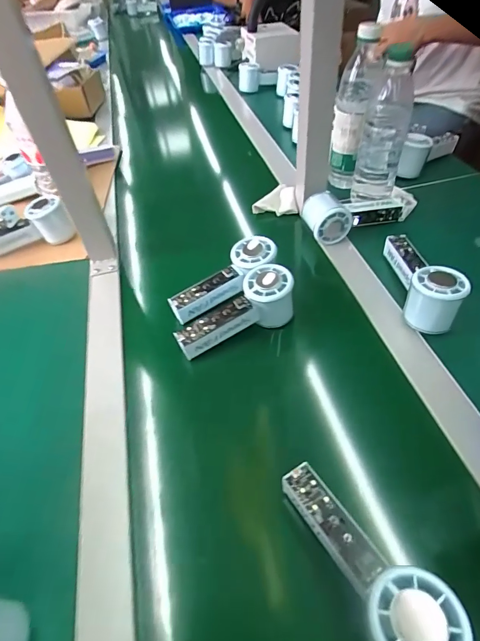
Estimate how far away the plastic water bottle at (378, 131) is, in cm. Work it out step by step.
Endpoints: (404, 42), (369, 201)
Real span: about 23.6 cm
Span in the image = sqrt((404 - 369)^2 + (201 - 42)^2) = 163 px
Focal length: about 370 px
Distance from the camera = focal length * real span / span in the image = 370 * 23.6 / 163 = 53.6 cm
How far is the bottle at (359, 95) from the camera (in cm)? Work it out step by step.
Endpoints: (374, 22), (332, 185)
Real span: about 26.5 cm
Span in the image = sqrt((374 - 332)^2 + (185 - 22)^2) = 168 px
Distance from the camera = focal length * real span / span in the image = 370 * 26.5 / 168 = 58.4 cm
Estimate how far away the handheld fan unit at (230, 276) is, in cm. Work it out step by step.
Endpoints: (176, 319), (272, 241)
Real span: about 15.5 cm
Span in the image = sqrt((272 - 176)^2 + (319 - 241)^2) = 124 px
Distance from the camera = focal length * real span / span in the image = 370 * 15.5 / 124 = 46.2 cm
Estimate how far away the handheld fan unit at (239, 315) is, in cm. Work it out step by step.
Endpoints: (173, 334), (293, 290)
Real span: about 15.0 cm
Span in the image = sqrt((293 - 173)^2 + (334 - 290)^2) = 128 px
Distance from the camera = focal length * real span / span in the image = 370 * 15.0 / 128 = 43.4 cm
